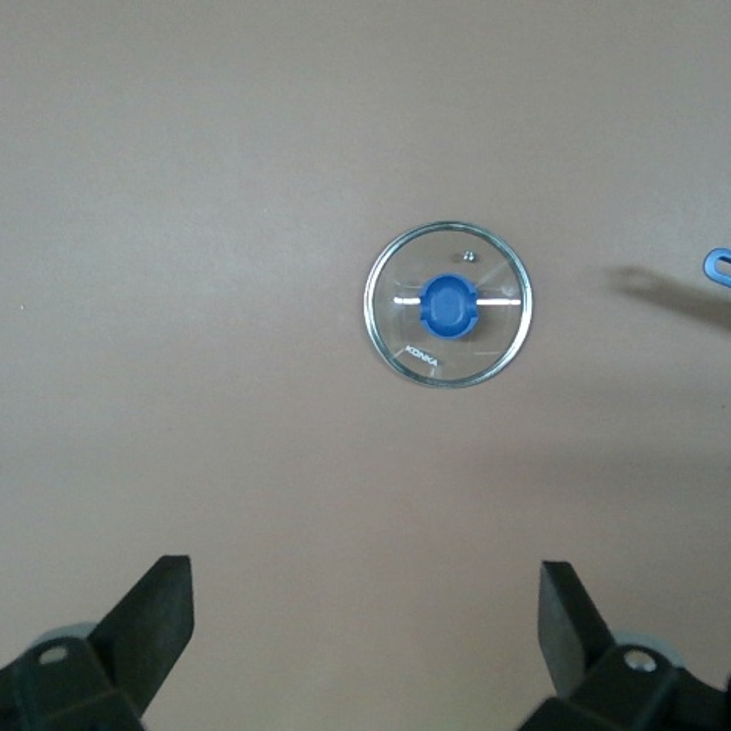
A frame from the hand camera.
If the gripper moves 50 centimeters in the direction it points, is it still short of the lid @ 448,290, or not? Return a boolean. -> False
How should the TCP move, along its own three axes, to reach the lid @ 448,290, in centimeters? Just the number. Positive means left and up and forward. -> -5.2, 10.5, 40.8
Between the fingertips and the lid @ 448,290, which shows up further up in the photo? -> The lid @ 448,290
